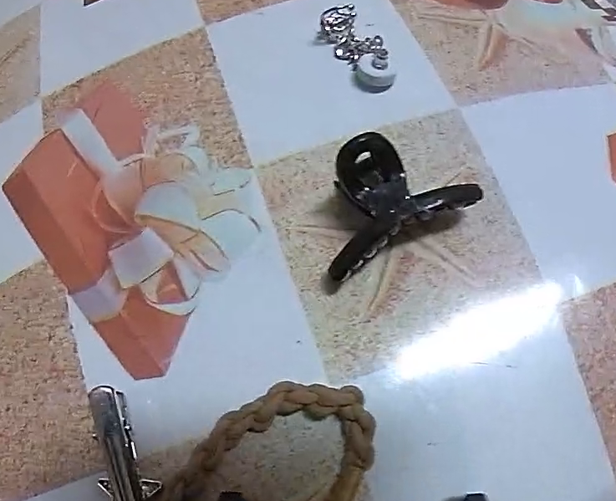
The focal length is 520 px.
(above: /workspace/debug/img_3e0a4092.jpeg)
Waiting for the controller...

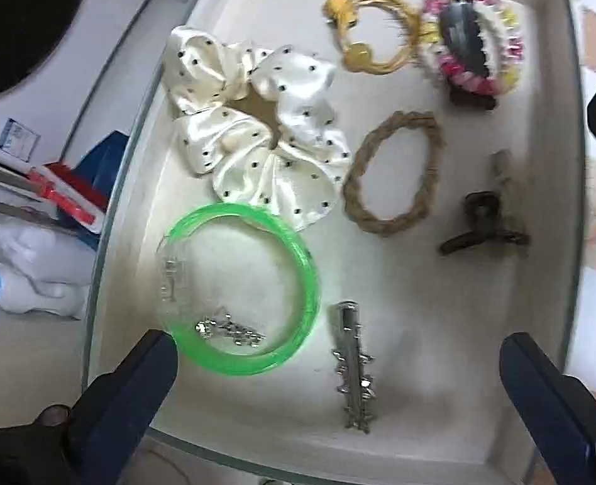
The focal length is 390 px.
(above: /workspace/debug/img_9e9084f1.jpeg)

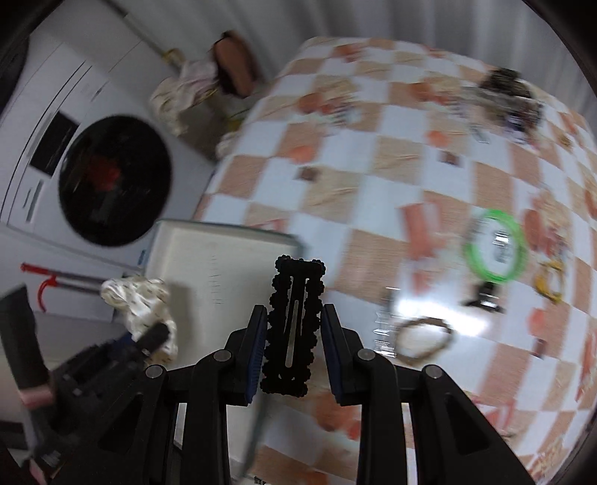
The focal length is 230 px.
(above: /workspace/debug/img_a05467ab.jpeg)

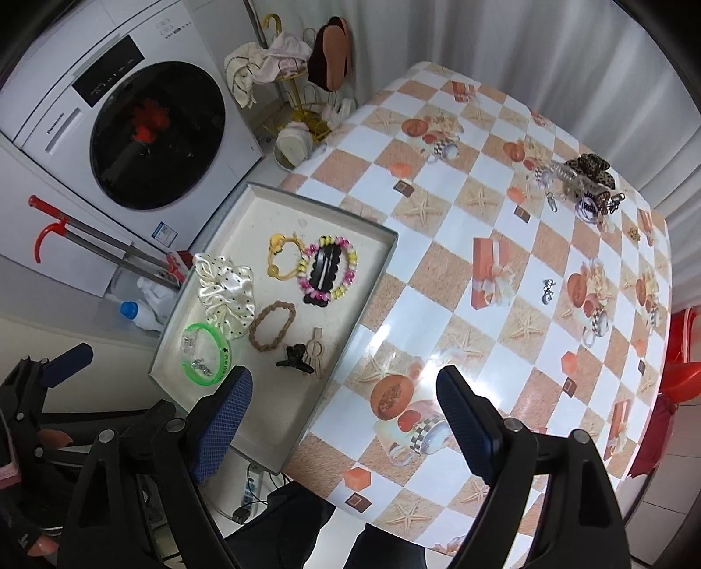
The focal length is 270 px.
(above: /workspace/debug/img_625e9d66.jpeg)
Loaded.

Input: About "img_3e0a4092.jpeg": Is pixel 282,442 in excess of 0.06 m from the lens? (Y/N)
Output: Y
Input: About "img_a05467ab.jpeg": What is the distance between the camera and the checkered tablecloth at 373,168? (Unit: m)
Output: 0.237
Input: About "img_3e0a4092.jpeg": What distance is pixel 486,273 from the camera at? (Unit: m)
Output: 0.133
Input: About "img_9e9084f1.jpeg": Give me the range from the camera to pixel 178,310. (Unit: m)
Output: 0.173
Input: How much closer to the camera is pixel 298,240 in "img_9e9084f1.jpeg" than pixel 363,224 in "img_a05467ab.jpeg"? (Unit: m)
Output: 0.069
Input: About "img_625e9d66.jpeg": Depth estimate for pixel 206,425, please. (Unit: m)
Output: 0.075
